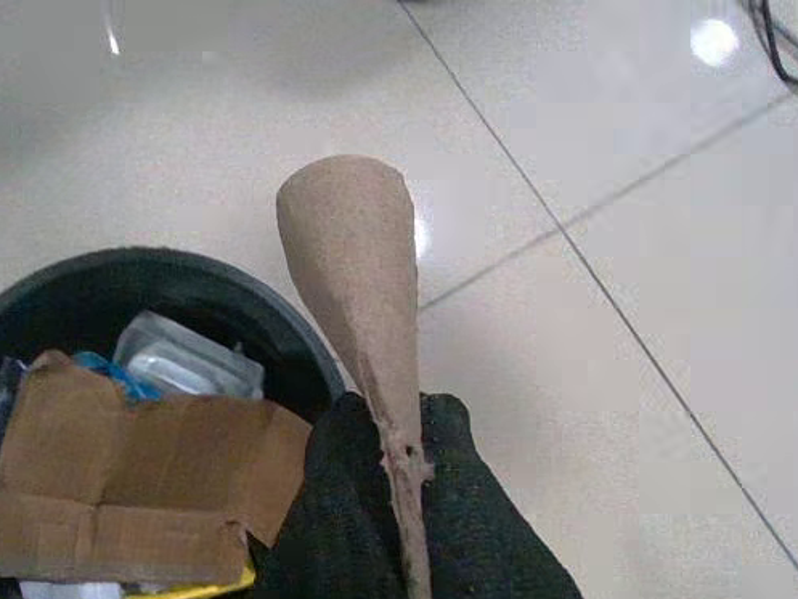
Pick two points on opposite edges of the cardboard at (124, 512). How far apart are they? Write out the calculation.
Real size ~ 11.1 cm
Edges: (109, 580), (150, 402)
Size in the image = sqrt((150 - 109)**2 + (580 - 402)**2) = 183 px
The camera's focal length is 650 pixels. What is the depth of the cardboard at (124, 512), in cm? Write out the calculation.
Depth = focal length * real size / size in the image = 650 * 11.1 / 183 = 39.4 cm
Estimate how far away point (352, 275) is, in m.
0.09
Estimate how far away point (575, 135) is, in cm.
71.7
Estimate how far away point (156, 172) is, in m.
0.65
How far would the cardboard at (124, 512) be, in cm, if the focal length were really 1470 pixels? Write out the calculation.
Depth = focal length * real size / size in the image = 1470 * 11.1 / 183 = 89.2 cm
